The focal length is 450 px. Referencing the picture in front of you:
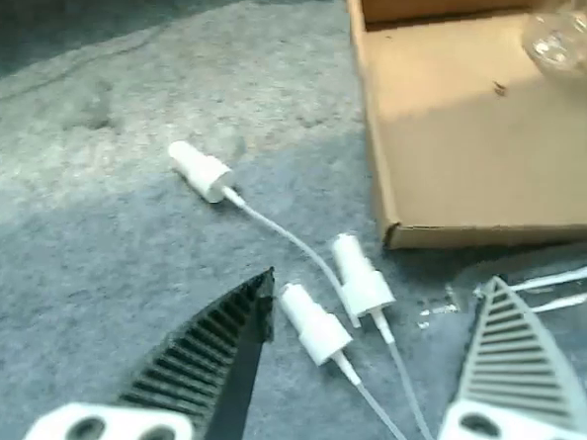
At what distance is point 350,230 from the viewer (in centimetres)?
25.3

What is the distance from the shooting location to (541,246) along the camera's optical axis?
0.23m

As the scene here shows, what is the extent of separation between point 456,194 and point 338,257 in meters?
0.08

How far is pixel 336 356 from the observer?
22.6cm

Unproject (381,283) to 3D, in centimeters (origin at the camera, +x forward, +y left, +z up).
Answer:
(22.6, -4.5, -3.2)

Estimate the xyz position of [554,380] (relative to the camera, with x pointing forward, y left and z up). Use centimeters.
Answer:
(8.3, -4.8, -2.9)

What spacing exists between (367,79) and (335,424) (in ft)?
0.58

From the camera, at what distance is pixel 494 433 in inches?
2.85

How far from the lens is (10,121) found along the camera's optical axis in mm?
296

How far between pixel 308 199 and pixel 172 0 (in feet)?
0.58

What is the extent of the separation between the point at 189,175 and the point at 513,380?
8.10 inches

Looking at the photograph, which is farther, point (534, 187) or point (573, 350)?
point (534, 187)

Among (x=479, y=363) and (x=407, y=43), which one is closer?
(x=479, y=363)

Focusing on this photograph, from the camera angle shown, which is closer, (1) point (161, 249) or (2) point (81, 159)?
(1) point (161, 249)

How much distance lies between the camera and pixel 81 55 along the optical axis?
305 millimetres

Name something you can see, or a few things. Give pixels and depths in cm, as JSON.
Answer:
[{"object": "cardboard box", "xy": [464, 149], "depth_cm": 25.8}]

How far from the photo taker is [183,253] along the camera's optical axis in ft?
0.85

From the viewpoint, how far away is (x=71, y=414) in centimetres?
7.6
